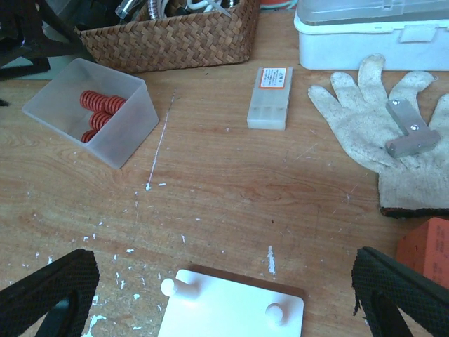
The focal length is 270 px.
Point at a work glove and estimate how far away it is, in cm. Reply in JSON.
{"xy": [414, 182], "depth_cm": 27.1}
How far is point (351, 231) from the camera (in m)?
0.27
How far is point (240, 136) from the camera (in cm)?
35.3
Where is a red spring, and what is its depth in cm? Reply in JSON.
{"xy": [92, 101], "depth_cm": 40.2}
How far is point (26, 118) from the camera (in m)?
0.46
